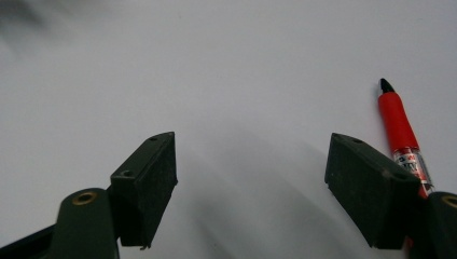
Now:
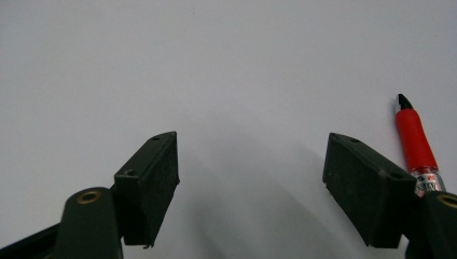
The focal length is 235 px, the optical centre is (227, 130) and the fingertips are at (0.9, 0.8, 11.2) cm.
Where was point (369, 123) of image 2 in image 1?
[352, 109]
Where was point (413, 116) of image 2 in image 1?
[394, 98]
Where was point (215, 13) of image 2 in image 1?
[201, 15]
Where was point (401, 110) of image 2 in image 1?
[383, 94]
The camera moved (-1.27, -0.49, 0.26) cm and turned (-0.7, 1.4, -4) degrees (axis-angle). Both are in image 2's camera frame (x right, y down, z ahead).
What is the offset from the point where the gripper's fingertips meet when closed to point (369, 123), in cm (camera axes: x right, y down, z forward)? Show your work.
Same point in image 1: (352, 109)
Lens distortion: small
Corrected for the turn = (352, 109) rotated by (0.7, -1.4, 4) degrees = (346, 115)
Shift in x = 346 − 369 = -23 px
Pixels from centre = 346 − 227 = 119 px
Depth = (focal length × move right − pixels from centre × move ahead) ÷ shift = (235 × (-1.27) − 119 × 0.26) ÷ (-23) = (-298.45 − 30.94) ÷ (-23) = -329.39 ÷ (-23) = 14.3 cm
Right of the camera = (x − centre x) × depth ÷ focal length = (369 − 227) × 14.3 ÷ 235 = 8.6 cm
Down from the camera = (y − centre y) × depth ÷ focal length = (123 − 130) × 14.3 ÷ 235 = -0.4 cm
From the fingertips = (right, down, depth) − fingertips = (8.6, -0.4, 14.3) − (0.9, 0.8, 11.2) = (7.7, -1.2, 3.1) cm
Between the fingers? no
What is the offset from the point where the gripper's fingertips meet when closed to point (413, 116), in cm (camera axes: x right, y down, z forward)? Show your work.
Same point in image 1: (394, 98)
Lens distortion: small
Corrected for the turn = (394, 98) rotated by (0.7, -1.4, 4) degrees = (388, 107)
Shift in x = 388 − 413 = -25 px
Pixels from centre = 388 − 227 = 161 px
Depth = (focal length × move right − pixels from centre × move ahead) ÷ shift = (235 × (-1.27) − 161 × 0.26) ÷ (-25) = (-298.45 − 41.86) ÷ (-25) = -340.31 ÷ (-25) = 13.6 cm
Right of the camera = (x − centre x) × depth ÷ focal length = (413 − 227) × 13.6 ÷ 235 = 10.8 cm
Down from the camera = (y − centre y) × depth ÷ focal length = (116 − 130) × 13.6 ÷ 235 = -0.8 cm
From the fingertips = (right, down, depth) − fingertips = (10.8, -0.8, 13.6) − (0.9, 0.8, 11.2) = (9.9, -1.6, 2.4) cm
Between the fingers? no
